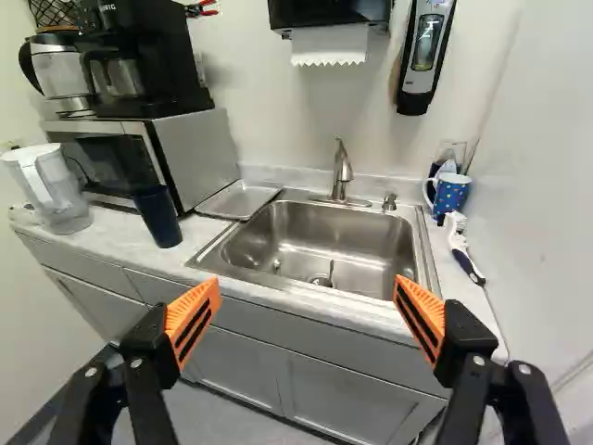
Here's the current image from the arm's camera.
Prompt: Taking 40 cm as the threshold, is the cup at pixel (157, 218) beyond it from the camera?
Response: yes

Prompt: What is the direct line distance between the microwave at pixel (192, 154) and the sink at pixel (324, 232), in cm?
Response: roughly 55.6 cm

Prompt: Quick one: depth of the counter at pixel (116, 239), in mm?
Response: Its depth is about 682 mm.

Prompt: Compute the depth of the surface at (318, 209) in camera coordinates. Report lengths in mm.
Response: Roughly 869 mm.

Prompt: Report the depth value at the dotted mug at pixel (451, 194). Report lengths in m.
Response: About 0.672 m.

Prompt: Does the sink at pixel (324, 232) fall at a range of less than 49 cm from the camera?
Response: no

